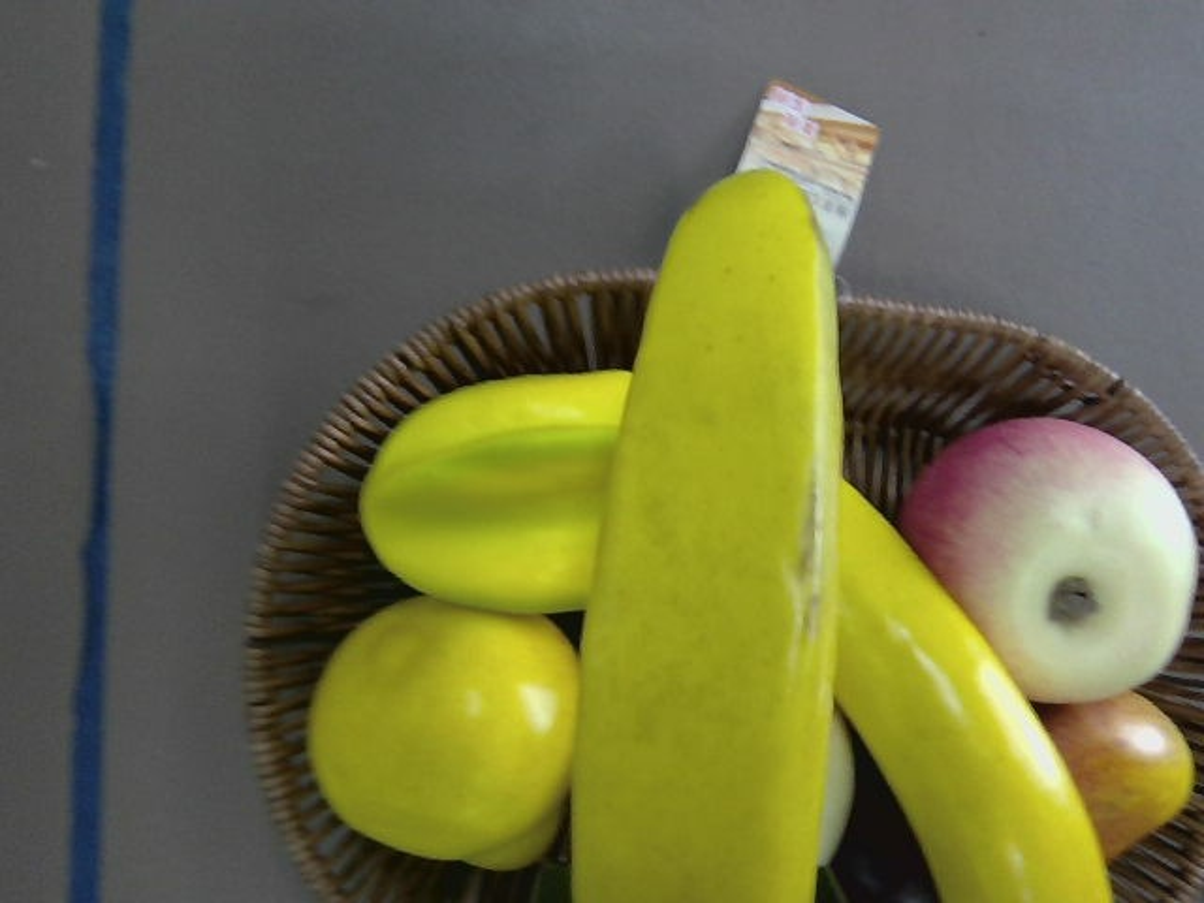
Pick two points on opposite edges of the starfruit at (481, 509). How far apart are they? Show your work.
Actual span ≈ 6.4 cm
Endpoints: (463, 604), (506, 380)
Apparent span = √((506 − 463)² + (604 − 380)²) = 228 px
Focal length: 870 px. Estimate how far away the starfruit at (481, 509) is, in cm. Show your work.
Depth = focal length × actual span ÷ apparent span = 870 × 6.4 ÷ 228 = 24.4 cm
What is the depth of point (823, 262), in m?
0.161
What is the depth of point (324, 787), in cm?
22.8
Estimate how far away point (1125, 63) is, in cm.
31.6
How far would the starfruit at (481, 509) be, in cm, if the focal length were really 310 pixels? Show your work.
Depth = focal length × actual span ÷ apparent span = 310 × 6.4 ÷ 228 = 8.7 cm
